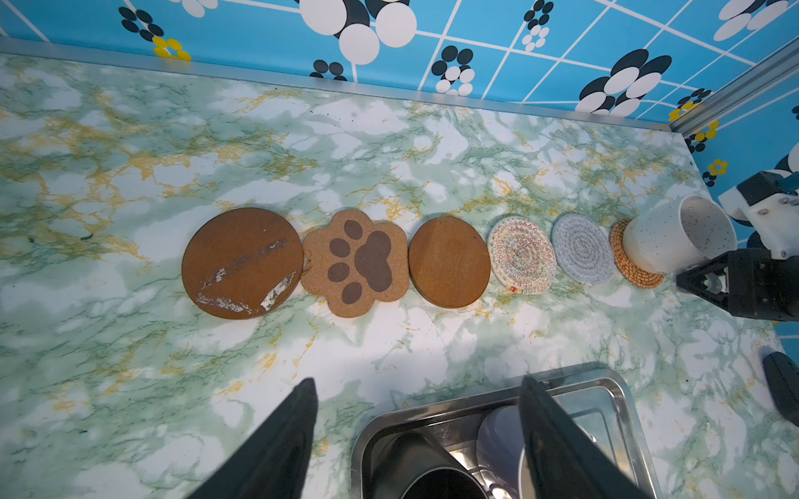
[request] If someone accidentally deleted half the image and the brown disc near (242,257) survived, which half went, left or right?
[reply] Right.
[request] In normalised coordinates running from -1 at the right edge to +1 at the left edge, is the brown disc's horizontal coordinate negative or positive?
[reply] Positive.
[request] Which side of the frame should the arm head for if it wants to touch the grey-blue coaster near (584,253): left or right?
[reply] Right.
